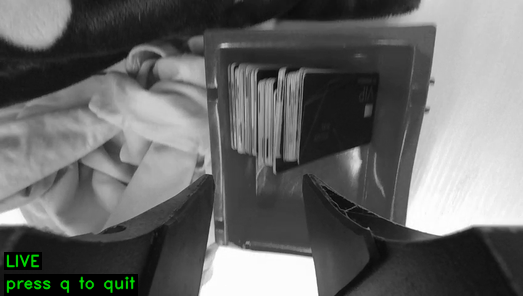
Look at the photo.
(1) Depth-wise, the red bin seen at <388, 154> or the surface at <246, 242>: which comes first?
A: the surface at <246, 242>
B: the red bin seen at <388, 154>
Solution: B
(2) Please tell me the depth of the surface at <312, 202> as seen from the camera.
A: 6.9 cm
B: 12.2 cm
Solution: B
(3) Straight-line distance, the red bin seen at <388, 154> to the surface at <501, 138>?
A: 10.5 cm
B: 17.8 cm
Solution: A
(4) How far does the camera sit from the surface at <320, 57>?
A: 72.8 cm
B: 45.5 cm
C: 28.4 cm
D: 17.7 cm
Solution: D
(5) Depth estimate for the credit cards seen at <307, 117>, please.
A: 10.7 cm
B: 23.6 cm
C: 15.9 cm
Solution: C
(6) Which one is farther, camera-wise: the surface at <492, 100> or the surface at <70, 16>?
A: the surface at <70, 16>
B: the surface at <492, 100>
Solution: B
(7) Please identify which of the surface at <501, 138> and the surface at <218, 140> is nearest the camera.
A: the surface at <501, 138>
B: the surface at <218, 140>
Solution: B
